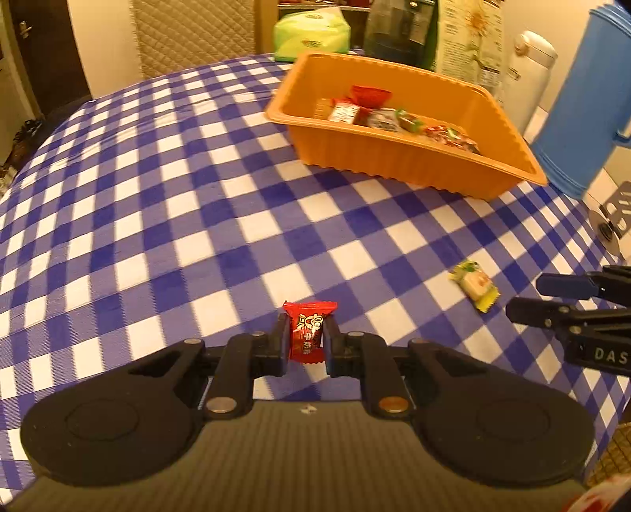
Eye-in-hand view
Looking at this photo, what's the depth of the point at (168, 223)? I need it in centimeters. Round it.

23 cm

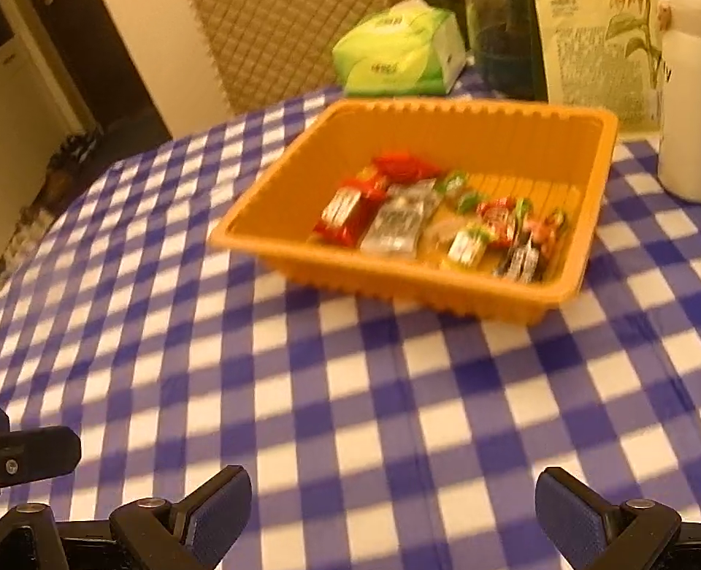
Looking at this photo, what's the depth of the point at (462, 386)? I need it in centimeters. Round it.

33 cm

